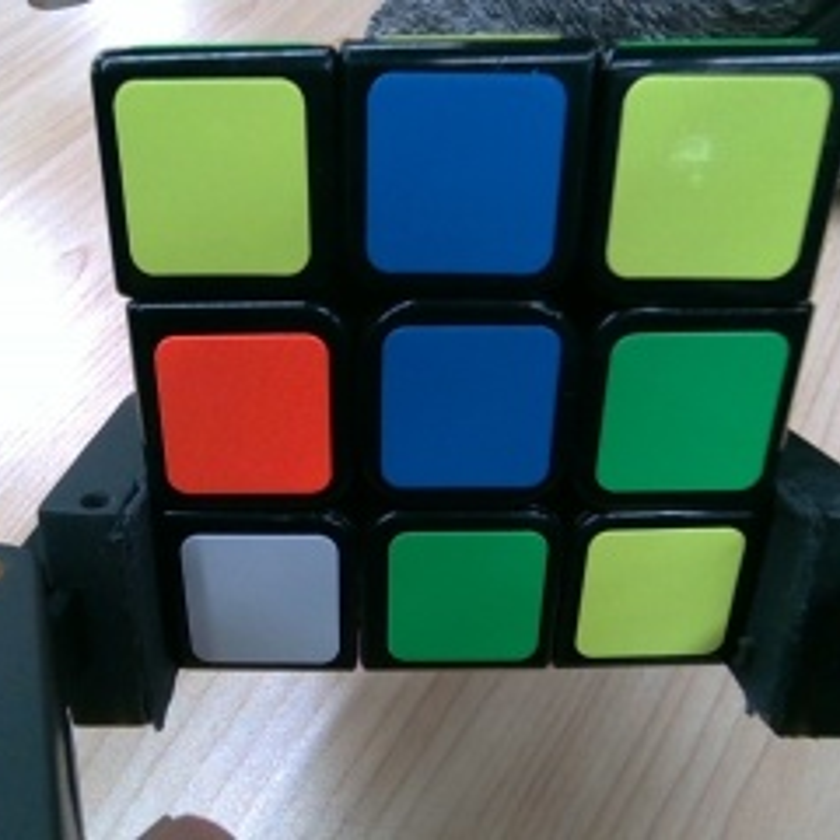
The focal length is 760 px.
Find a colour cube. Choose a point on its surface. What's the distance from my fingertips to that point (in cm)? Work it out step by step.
Where the fingertips would meet: pixel (421, 463), depth ≈ 11.2 cm
Colour cube: pixel (470, 239), depth ≈ 6.9 cm
Ahead = object depth - fingertip depth = 6.9 - 11.2 = -4.3 cm
Right of the fingertips ≈ 0.0 cm
Down from the fingertips ≈ -2.3 cm
Straight-line distance = √(ahead² + right² + down²) = √((-4.3)² + 0.0² + (-2.3)²) = 4.9 cm
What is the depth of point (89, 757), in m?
0.139
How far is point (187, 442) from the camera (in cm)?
7.7
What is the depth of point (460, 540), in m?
0.079
